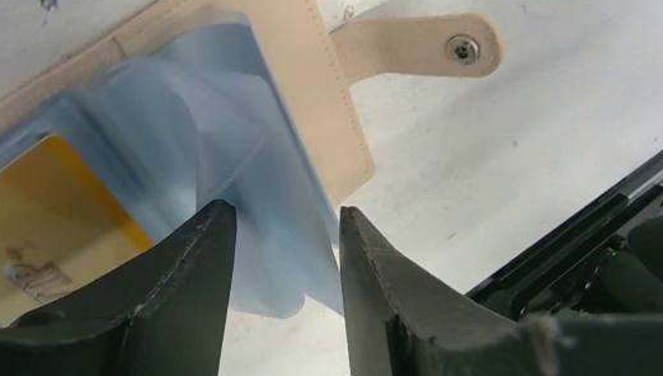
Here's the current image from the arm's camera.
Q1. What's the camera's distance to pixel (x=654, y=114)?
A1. 39.6 centimetres

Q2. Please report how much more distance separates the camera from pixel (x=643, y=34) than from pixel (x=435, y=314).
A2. 24.9 centimetres

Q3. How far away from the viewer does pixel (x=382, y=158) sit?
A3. 22.9 centimetres

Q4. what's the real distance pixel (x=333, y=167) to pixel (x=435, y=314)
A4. 13.6 centimetres

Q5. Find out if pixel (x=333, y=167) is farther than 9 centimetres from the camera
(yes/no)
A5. yes

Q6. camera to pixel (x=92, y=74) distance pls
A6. 13.8 centimetres

